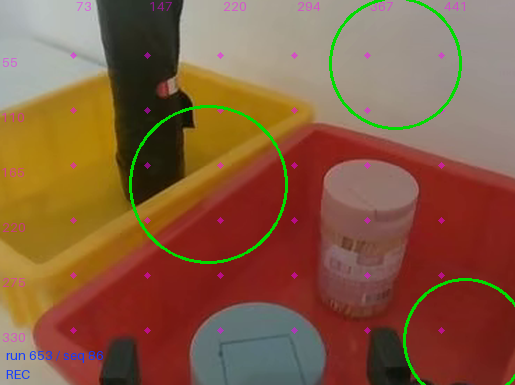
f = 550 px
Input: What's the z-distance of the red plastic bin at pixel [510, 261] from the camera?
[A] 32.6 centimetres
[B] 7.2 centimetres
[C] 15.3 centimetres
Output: A
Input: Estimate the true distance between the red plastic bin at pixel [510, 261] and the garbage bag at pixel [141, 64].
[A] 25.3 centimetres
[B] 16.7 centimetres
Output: A
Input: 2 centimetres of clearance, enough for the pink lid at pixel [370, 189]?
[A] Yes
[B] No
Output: B
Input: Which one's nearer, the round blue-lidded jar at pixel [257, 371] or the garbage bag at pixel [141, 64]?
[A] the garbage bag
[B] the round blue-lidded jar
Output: B
